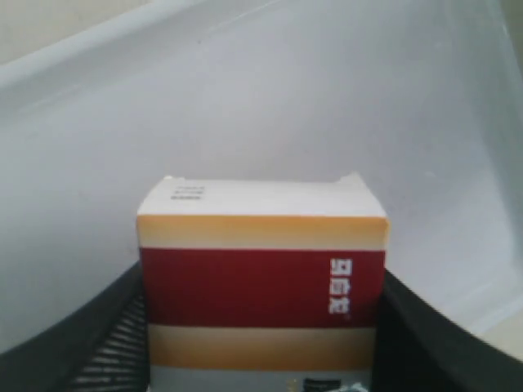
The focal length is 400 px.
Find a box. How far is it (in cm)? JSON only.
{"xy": [264, 273], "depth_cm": 9.1}
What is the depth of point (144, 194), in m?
0.164
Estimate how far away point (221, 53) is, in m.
0.163
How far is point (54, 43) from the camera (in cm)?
14.8
